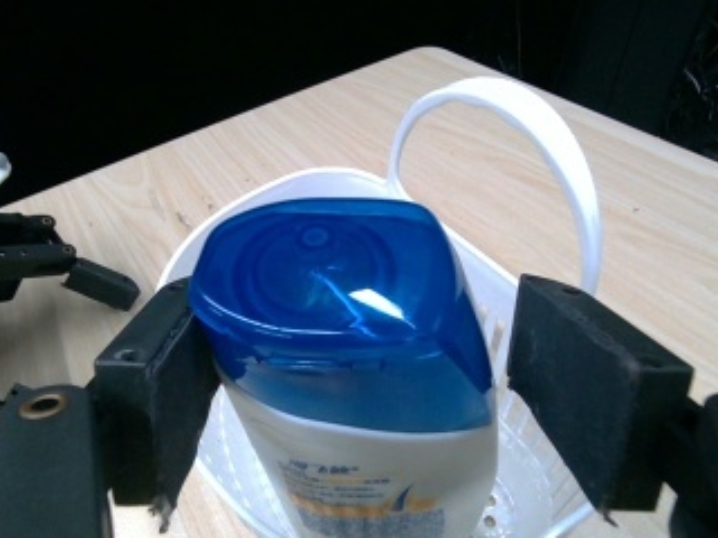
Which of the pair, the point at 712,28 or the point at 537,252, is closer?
the point at 537,252

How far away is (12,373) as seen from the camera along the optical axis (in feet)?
0.872

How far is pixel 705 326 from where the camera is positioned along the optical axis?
26.9 centimetres

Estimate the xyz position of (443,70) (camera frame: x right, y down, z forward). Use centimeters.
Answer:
(8.2, -19.5, 48.5)

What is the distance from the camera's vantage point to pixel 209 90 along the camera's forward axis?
81.1cm

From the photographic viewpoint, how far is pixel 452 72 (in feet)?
1.577

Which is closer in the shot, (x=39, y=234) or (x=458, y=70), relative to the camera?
(x=39, y=234)

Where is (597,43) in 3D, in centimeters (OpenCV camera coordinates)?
(53.0, -50.4, 112.9)

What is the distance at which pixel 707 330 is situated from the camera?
0.878 feet

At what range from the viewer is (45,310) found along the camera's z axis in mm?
297

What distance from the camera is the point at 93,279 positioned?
0.891 ft

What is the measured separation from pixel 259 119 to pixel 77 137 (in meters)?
0.433

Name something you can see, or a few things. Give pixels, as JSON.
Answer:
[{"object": "bottle", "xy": [348, 370]}, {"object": "blue cap", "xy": [337, 294]}]

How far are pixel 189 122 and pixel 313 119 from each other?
1.539 feet

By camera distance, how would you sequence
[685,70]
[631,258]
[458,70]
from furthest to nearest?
1. [685,70]
2. [458,70]
3. [631,258]

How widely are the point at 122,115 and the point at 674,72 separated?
3.576 feet

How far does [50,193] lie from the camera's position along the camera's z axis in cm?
38.8

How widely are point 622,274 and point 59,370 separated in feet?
1.085
